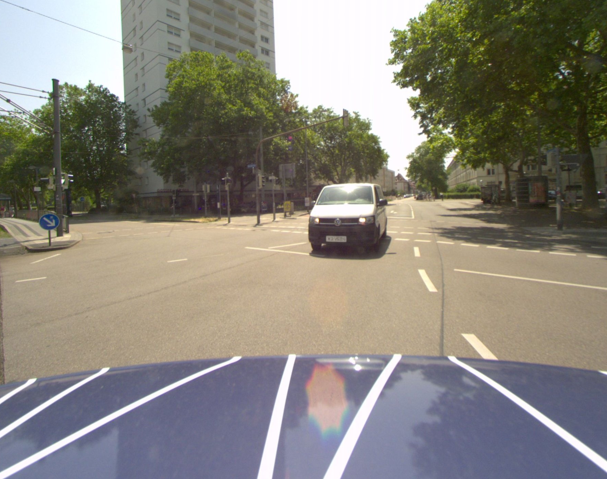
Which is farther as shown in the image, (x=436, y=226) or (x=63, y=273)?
(x=436, y=226)

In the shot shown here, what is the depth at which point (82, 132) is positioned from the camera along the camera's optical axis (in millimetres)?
46190

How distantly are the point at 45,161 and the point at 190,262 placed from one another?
58.1 metres

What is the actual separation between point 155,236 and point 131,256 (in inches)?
237

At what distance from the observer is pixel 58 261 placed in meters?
9.20

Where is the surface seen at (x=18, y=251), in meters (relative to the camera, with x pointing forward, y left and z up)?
(11.38, 10.63, -0.43)

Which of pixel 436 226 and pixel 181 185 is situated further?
pixel 181 185

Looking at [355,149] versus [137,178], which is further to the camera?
[137,178]

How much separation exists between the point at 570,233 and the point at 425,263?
9977 mm

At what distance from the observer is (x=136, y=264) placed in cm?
856

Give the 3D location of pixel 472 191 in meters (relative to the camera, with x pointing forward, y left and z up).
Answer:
(65.23, -35.11, 10.22)

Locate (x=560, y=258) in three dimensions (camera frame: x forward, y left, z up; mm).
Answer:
(8541, -6710, -461)

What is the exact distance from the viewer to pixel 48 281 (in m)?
7.02

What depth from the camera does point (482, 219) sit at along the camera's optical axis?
22.7 m

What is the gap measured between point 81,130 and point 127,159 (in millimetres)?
8146

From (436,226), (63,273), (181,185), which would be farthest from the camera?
(181,185)

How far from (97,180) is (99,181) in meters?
0.59

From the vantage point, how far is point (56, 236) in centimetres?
1501

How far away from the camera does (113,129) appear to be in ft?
156

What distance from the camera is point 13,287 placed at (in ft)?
21.6

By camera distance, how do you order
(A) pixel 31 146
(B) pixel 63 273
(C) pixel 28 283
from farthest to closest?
(A) pixel 31 146 → (B) pixel 63 273 → (C) pixel 28 283

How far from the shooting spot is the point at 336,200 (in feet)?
34.2

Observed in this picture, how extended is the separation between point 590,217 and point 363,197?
1840cm
